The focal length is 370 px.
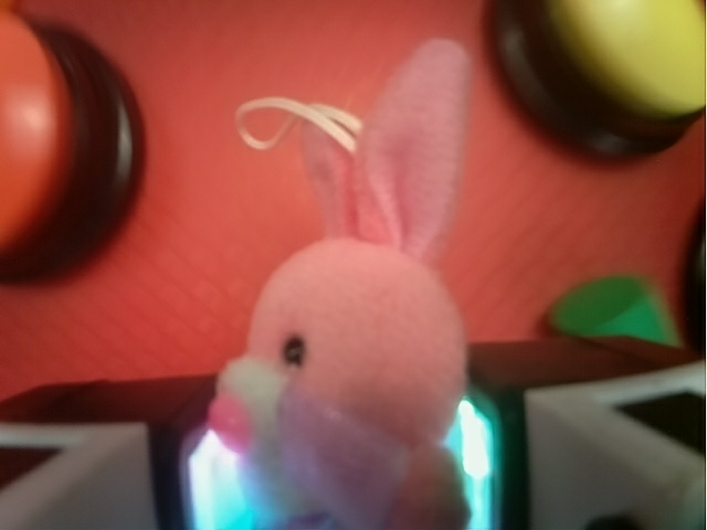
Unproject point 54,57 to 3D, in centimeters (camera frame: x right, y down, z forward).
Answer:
(-8.5, -6.5, 10.0)

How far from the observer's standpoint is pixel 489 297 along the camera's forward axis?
129mm

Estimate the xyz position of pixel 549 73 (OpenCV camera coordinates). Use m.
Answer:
(0.066, -0.061, 0.107)

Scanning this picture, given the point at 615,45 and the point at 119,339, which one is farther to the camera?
the point at 119,339

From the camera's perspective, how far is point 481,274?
0.129 metres

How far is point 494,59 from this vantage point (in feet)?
0.400

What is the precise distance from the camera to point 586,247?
129mm

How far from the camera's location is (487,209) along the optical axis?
128 mm

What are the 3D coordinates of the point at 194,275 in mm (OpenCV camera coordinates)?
(-50, 2, 129)

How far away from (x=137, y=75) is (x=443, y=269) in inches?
5.17

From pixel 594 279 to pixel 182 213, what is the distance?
0.491 feet

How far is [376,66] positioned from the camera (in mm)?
127

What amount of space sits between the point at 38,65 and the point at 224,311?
0.309 feet

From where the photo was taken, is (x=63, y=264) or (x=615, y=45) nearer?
(x=615, y=45)

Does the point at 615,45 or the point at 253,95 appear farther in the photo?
the point at 253,95

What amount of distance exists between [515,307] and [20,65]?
0.578ft

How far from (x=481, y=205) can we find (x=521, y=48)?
52 mm

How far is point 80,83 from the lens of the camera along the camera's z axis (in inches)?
4.13

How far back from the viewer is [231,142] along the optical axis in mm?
128

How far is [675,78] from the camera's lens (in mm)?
91
